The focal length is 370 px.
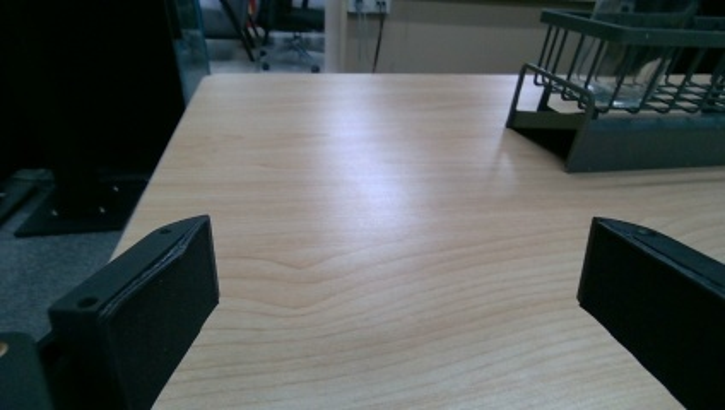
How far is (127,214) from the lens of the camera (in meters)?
1.218

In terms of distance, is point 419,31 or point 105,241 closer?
point 105,241

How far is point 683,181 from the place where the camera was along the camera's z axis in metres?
0.286

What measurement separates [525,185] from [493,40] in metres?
1.586

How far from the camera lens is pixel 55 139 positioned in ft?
3.511

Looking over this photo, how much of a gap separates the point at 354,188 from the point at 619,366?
16.8 cm

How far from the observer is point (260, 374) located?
139 millimetres

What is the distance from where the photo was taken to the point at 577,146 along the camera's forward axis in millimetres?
272

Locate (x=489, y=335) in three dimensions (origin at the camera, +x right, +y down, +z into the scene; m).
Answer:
(0.055, 0.056, 0.159)

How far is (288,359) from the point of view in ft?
0.476

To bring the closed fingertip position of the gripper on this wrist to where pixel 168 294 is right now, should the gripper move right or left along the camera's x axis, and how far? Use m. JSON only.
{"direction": "left", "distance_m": 0.046}

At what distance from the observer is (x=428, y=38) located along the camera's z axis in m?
1.558

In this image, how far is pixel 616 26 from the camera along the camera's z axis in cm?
23.8

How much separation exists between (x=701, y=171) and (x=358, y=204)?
290mm

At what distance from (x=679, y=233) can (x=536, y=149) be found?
4.83 inches

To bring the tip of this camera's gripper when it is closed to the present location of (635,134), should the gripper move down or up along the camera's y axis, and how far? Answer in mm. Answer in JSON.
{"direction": "up", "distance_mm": 61}

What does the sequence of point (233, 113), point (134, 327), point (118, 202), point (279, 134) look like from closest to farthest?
point (134, 327)
point (279, 134)
point (233, 113)
point (118, 202)

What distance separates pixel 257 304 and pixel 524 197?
18.7cm

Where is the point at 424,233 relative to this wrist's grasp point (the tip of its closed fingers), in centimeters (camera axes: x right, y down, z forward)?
(2.6, 0.9, 10.1)

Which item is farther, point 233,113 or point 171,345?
point 233,113

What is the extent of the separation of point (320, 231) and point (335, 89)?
0.867ft

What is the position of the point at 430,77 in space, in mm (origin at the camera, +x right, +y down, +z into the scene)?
(89, -170, 492)

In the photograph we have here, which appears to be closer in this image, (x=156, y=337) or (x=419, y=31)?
(x=156, y=337)

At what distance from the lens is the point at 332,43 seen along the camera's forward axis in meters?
1.776

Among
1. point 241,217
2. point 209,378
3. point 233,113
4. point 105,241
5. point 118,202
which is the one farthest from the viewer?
point 118,202

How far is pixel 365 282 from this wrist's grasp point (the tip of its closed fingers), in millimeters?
74

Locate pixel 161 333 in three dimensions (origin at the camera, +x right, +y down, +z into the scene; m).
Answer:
(-0.037, 0.024, 0.068)
